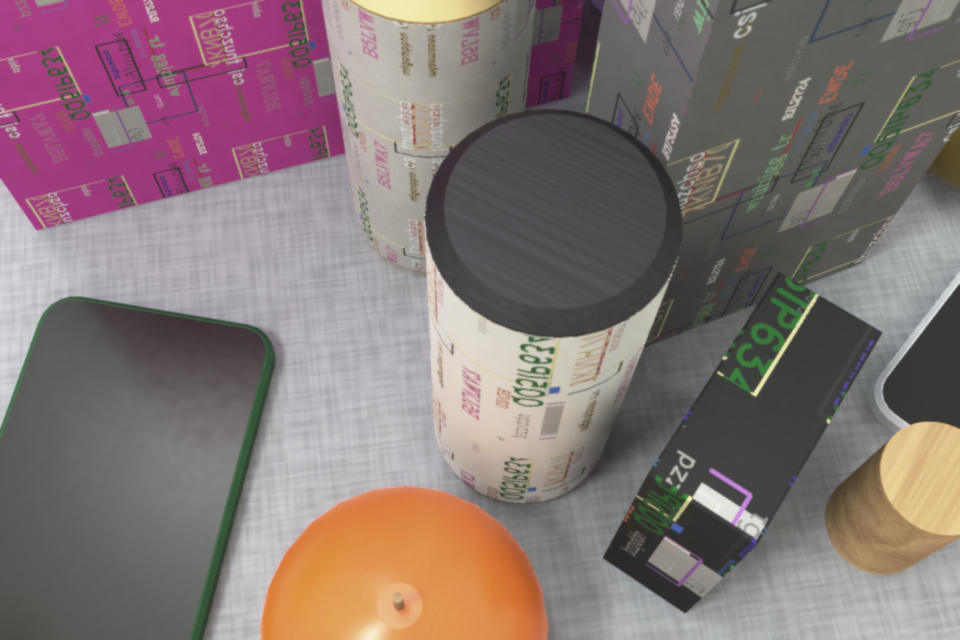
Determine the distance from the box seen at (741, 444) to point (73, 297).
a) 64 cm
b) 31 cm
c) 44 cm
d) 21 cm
d
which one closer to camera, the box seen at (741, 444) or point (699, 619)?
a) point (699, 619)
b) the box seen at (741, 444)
b
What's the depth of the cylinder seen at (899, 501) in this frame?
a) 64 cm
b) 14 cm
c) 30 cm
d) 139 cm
c
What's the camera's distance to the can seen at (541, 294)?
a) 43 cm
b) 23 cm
b
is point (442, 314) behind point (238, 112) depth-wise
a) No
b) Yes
a
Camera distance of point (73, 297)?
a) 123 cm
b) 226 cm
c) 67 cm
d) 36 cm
d
